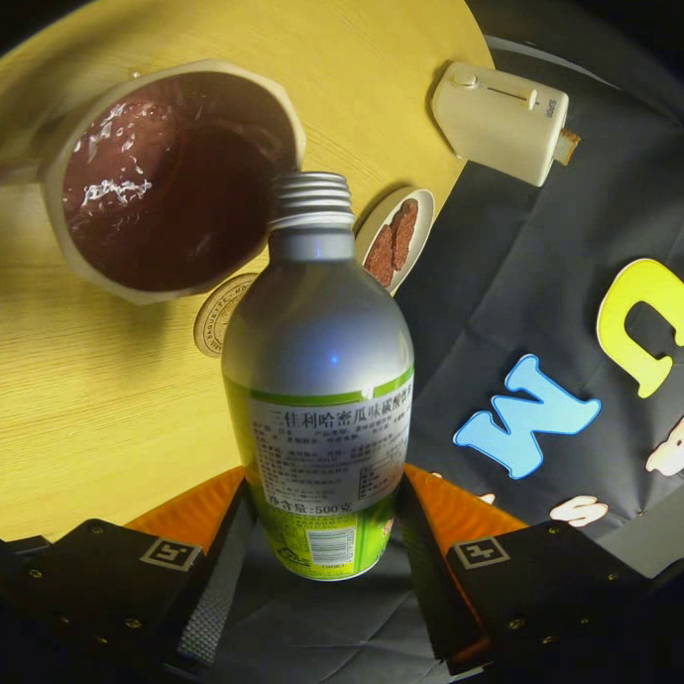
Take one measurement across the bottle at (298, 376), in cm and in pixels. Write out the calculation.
Actual size ≈ 5.6 cm
Opposite edges: (223, 376), (412, 376)
Apparent size = 412 - 223 = 189 px
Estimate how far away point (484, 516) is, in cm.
8.8
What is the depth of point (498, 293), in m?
0.655
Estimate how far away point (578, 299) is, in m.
0.568
